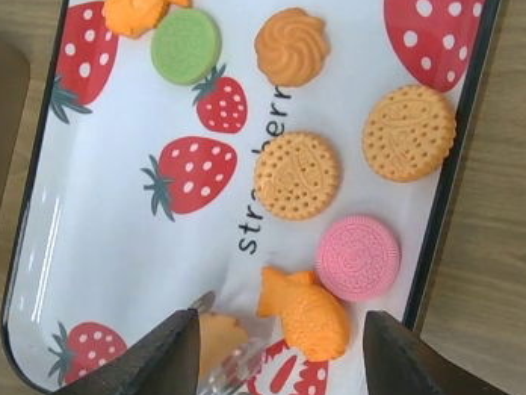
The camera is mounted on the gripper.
Going to the green disc @ (186,44) after the pink disc @ (357,259), would the gripper head right or left? Answer: Left.
If a pan meant to centre the pink disc @ (357,259) went the wrong way, which edge of the view would the pink disc @ (357,259) drift toward, right or left? Answer: Right.
Poking the white tray @ (95,259) so it moves toward the image's vertical centre line: left or right side? Answer: Left.
With respect to the green disc @ (186,44), does a leftward slide of the gripper in the camera image move it away from it or toward it? Answer: Toward it.
Which way should the white tray @ (95,259) slide to get closer to the centre of the photo, left or right? Answer: Right.
